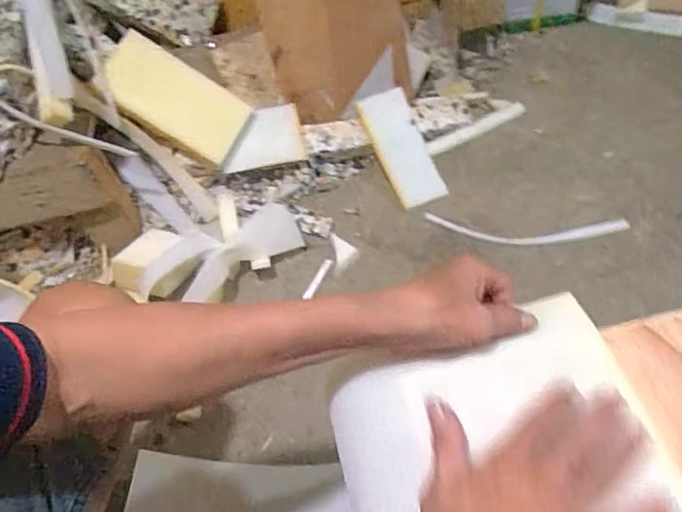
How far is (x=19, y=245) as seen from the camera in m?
0.935

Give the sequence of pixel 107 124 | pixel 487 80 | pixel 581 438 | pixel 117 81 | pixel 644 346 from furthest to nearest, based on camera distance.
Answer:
pixel 487 80 > pixel 117 81 > pixel 107 124 > pixel 644 346 > pixel 581 438

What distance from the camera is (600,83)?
1.177 meters

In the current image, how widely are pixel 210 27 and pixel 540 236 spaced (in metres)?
0.728

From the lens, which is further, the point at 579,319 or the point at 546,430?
the point at 579,319

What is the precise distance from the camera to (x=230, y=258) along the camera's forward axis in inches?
34.16

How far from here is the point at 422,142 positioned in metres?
1.029

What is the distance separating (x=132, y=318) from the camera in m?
0.352

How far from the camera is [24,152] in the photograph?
81.4cm

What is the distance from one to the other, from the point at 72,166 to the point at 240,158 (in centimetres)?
30.1

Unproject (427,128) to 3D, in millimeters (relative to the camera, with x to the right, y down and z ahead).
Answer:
(165, -243, 1049)

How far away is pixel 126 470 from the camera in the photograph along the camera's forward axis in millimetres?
763

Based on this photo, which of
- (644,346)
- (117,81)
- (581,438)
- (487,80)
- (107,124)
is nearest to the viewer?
(581,438)

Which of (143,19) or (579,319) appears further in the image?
(143,19)

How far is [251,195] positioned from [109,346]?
687 mm

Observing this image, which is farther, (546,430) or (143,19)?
(143,19)

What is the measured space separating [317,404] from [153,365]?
1.501ft

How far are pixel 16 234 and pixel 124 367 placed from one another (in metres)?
0.708

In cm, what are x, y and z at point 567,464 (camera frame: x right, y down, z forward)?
(14.0, 12.9, 33.9)

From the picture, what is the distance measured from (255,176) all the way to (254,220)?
9.9 cm

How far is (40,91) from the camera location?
31.25 inches

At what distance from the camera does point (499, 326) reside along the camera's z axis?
410mm

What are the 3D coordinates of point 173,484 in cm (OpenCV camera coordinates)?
(-20.6, 28.0, 67.3)
